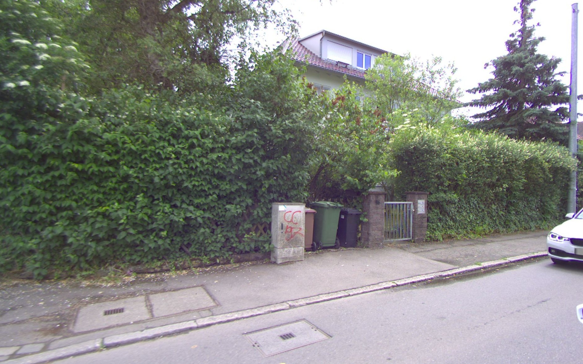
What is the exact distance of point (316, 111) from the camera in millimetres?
6086

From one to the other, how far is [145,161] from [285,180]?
2658mm

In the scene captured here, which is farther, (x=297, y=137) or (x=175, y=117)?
(x=297, y=137)

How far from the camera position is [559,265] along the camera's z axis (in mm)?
6311

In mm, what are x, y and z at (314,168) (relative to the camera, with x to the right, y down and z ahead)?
(687, -385, 8967)

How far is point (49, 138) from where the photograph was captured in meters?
4.33

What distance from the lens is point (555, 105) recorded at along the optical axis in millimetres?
13209

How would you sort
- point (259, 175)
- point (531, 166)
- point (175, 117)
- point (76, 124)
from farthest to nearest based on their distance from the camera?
point (531, 166), point (259, 175), point (175, 117), point (76, 124)

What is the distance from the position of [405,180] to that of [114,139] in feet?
25.1

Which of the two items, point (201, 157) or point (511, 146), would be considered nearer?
point (201, 157)

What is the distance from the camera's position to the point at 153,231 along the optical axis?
16.9ft

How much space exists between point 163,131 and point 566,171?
15.8 meters

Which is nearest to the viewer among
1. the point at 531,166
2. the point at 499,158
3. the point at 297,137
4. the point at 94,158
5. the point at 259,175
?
the point at 94,158

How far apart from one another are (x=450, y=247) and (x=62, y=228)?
8051 mm

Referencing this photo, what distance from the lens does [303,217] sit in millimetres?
6582

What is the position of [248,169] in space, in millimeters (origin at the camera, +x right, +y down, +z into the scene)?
(-812, -227, 5831)

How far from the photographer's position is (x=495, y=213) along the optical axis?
34.9 feet

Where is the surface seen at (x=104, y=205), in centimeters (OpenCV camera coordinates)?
(-290, 35, 478)

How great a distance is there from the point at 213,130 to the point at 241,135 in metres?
0.49

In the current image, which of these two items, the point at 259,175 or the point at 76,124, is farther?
the point at 259,175

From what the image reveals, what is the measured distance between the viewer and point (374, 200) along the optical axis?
7657 mm

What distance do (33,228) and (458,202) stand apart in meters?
10.3

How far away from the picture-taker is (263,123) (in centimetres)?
617
